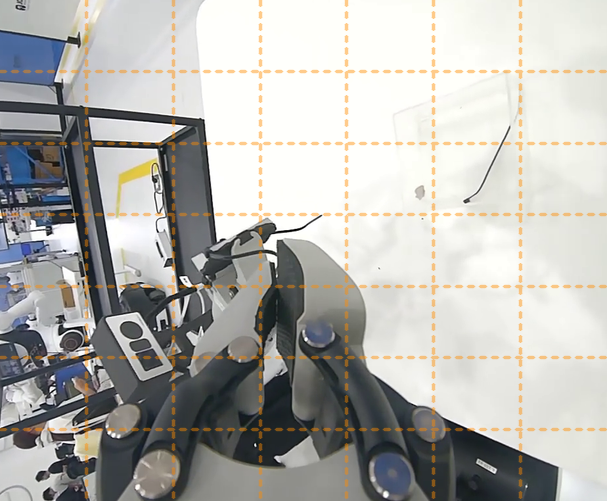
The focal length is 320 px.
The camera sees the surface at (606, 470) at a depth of 0.24 m.
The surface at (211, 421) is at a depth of 0.07 m.
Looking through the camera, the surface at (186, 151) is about 1.23 m away.
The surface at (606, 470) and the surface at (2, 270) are 5.45 m apart.
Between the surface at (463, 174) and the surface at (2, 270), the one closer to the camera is the surface at (463, 174).
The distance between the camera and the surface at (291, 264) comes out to 0.11 m.
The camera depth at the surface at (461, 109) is 0.29 m.
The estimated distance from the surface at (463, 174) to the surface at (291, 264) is 0.25 m.
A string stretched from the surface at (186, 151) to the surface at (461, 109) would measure 1.16 m.
